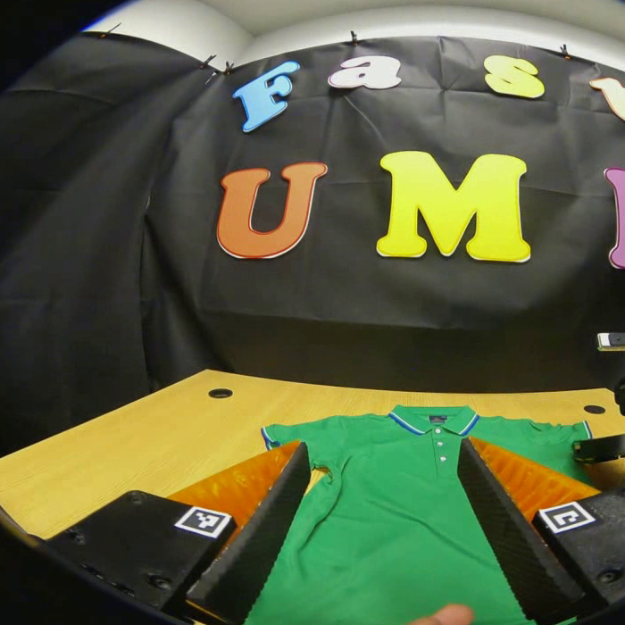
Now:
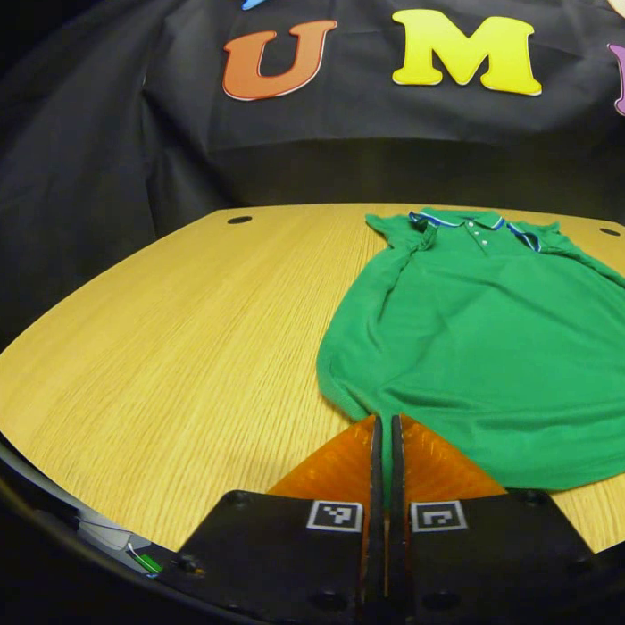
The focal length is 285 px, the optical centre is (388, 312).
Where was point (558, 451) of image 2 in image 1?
out of view
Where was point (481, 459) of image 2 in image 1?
out of view
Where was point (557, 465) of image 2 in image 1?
out of view
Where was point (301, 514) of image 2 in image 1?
on the gripper
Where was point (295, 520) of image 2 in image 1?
on the gripper
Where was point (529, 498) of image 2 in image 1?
on the gripper
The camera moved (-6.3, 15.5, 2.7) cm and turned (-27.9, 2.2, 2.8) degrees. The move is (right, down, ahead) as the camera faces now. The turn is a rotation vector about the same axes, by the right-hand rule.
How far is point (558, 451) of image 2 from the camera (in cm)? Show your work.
In image 1: out of view, so can't triangulate
Estimated depth ≈ 12.2 cm
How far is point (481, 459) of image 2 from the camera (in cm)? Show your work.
In image 1: out of view, so can't triangulate
Estimated depth ≈ 12.3 cm
